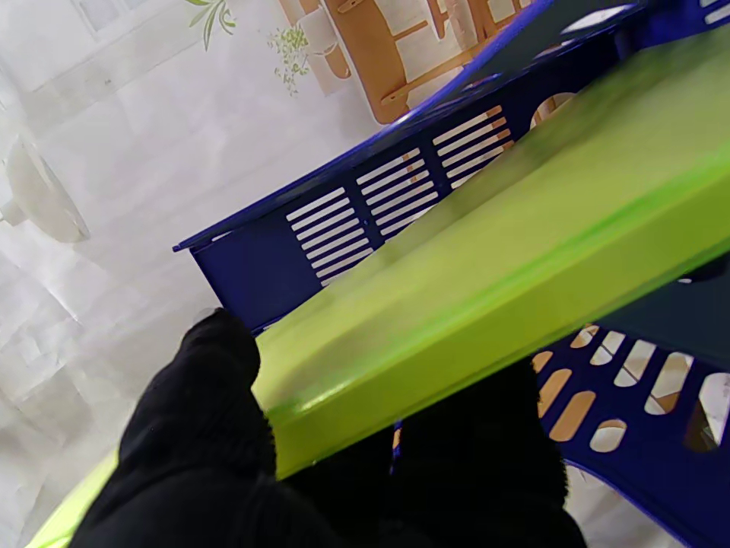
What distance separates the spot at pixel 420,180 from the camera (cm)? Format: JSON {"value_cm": 28.9}
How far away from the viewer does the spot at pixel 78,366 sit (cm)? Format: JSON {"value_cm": 56.9}
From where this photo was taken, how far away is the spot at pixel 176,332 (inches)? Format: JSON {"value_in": 23.0}
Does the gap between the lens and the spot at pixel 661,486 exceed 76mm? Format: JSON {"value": true}
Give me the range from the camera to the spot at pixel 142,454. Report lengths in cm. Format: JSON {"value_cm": 5.9}
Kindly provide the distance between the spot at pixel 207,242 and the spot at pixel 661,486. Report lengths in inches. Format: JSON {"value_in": 11.0}
